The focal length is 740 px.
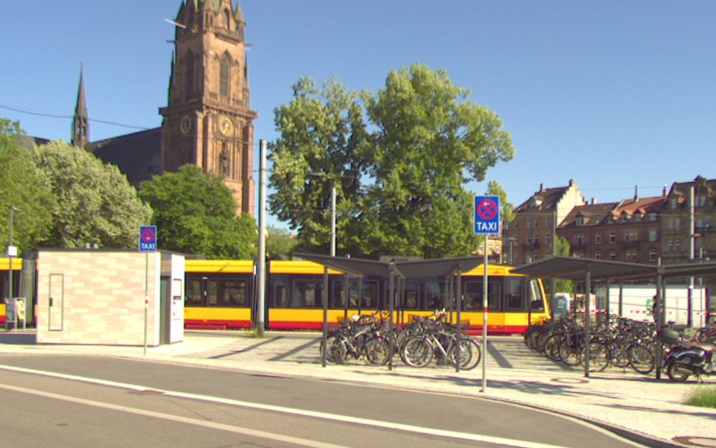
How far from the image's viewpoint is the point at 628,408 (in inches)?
432

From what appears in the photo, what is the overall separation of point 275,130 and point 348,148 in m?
7.05

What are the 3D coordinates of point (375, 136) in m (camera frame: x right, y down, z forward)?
(1.58, -7.79, 69.46)

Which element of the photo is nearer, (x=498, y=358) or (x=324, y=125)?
(x=498, y=358)

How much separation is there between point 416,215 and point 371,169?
5.65 m

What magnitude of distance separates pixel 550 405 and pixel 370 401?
264cm

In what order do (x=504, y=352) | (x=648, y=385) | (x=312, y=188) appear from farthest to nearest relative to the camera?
(x=312, y=188) → (x=504, y=352) → (x=648, y=385)

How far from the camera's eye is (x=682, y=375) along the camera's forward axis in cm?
1528

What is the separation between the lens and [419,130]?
190 ft

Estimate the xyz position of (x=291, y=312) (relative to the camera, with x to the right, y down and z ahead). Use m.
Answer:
(-2.98, 3.84, 32.94)

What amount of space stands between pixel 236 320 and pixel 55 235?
158 feet

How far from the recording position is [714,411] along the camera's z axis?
11083 mm

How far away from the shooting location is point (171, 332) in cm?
2340

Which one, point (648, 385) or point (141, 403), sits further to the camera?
point (648, 385)

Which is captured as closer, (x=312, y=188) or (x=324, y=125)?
(x=324, y=125)

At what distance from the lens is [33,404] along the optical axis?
1044cm

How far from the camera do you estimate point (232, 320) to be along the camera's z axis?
109 ft

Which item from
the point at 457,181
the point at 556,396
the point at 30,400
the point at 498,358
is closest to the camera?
the point at 30,400

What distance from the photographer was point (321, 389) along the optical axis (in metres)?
12.6

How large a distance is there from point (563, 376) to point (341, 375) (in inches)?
194

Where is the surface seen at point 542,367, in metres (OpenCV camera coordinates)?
(4.48, 3.41, 18.03)

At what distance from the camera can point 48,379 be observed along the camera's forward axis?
14054 millimetres

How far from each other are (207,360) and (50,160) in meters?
60.4
